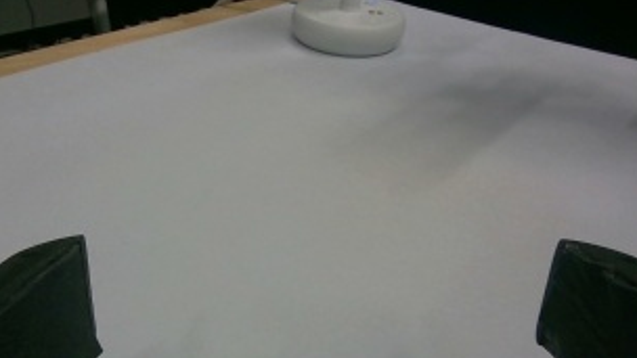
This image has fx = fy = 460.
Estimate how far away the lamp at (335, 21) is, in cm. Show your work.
Actual span ≈ 11.4 cm
Edges: (292, 21), (405, 21)
Apparent span = 405 − 292 = 113 px
Distance = focal length × actual span / apparent span = 460 × 11.4 / 113 = 46.4 cm
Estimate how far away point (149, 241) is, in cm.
23.6
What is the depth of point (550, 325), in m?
0.086
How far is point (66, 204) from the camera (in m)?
0.255
